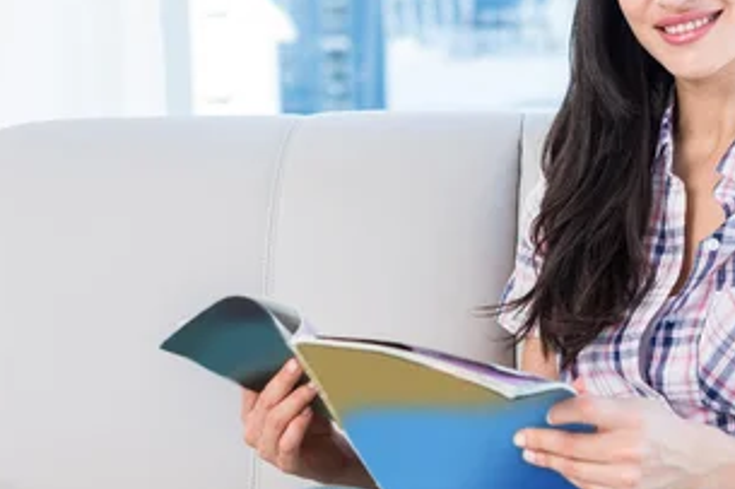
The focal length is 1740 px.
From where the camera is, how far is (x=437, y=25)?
11.7ft

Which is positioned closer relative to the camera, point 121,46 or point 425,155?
point 425,155

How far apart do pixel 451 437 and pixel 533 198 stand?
587mm

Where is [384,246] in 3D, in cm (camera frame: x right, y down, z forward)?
(2, 0, 196)

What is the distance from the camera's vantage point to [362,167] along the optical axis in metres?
2.02

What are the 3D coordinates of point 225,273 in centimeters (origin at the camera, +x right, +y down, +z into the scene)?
(-16, 3, 199)

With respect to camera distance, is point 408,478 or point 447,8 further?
point 447,8

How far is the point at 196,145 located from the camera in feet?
6.82

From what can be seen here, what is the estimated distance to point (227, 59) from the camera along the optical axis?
134 inches

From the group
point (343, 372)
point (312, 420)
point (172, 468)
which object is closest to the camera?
point (343, 372)

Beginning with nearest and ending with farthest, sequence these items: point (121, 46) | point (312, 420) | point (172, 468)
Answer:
point (312, 420)
point (172, 468)
point (121, 46)

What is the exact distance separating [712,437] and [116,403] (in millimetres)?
792

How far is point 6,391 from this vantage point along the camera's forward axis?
1.99 metres

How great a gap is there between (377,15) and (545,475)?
2272 mm

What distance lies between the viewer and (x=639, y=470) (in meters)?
1.32

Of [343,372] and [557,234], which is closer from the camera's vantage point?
[343,372]

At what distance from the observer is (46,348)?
1.99 m

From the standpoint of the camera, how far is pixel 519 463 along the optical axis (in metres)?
1.35

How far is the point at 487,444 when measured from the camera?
1338 millimetres

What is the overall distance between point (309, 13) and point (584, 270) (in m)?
1.94

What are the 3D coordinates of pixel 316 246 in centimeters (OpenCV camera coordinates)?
(-6, 0, 198)

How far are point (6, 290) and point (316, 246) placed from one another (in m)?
0.36

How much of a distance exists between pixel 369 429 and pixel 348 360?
0.10 metres
